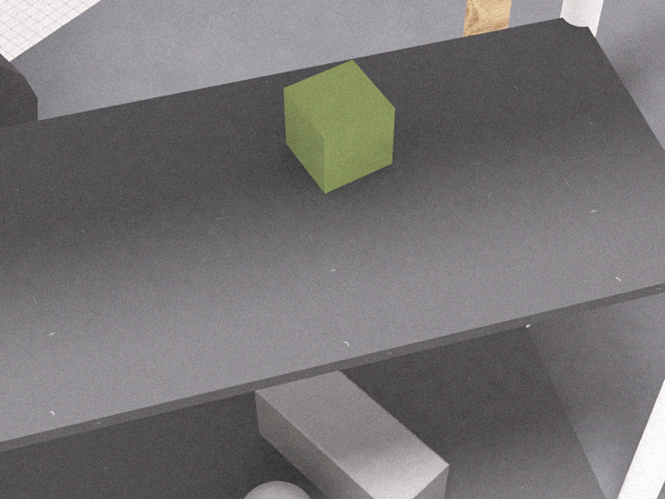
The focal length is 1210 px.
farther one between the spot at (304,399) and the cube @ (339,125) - The spot at (304,399)
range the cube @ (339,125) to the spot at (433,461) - 228 mm
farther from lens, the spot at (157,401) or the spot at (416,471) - The spot at (416,471)
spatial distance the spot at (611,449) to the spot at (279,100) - 307 mm
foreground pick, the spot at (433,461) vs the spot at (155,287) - The spot at (155,287)
